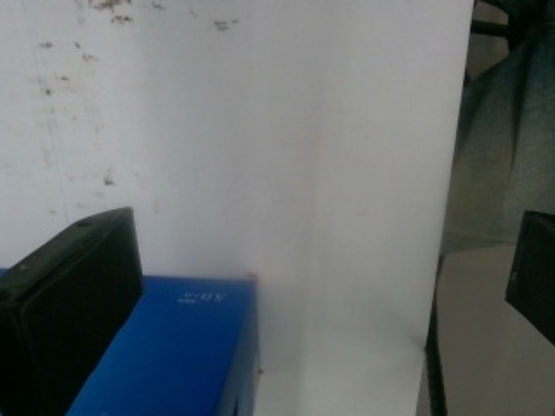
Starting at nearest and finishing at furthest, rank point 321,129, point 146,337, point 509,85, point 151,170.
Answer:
point 146,337, point 321,129, point 151,170, point 509,85

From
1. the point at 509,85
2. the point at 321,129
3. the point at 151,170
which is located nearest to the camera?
the point at 321,129

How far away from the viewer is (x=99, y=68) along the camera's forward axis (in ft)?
0.884

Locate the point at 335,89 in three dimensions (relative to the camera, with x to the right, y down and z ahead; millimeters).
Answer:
(40, -82, 258)

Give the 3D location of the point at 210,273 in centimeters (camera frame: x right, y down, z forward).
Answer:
(-5.5, 5.4, 31.2)

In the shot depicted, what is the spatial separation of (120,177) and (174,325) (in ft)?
0.397

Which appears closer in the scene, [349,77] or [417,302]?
[349,77]

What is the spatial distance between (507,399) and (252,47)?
1.254m

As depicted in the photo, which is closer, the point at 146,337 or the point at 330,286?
the point at 146,337

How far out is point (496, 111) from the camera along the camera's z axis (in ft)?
1.254

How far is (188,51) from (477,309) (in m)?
1.022

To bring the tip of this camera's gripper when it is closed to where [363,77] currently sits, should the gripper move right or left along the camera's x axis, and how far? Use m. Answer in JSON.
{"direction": "right", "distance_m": 0.046}

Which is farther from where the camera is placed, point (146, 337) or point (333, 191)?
point (333, 191)

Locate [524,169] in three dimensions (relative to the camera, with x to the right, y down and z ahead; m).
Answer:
(0.247, -0.039, 0.367)

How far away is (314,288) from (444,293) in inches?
32.18

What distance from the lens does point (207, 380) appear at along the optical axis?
0.207 meters

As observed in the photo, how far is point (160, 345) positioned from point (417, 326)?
0.203 meters

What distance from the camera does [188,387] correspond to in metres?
0.202

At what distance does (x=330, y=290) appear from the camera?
1.005ft

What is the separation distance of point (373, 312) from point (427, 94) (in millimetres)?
175

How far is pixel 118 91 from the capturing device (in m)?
0.273

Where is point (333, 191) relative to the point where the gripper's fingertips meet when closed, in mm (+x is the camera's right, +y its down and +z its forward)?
(30, -20, 167)

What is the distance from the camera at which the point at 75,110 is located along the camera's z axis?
0.920 feet

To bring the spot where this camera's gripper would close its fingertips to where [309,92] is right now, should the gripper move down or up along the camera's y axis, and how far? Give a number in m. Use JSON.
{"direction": "up", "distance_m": 0.088}

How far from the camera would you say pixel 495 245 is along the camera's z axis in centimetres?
40.9

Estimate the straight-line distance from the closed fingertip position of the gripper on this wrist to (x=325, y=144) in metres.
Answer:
0.167

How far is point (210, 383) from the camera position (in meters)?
0.205
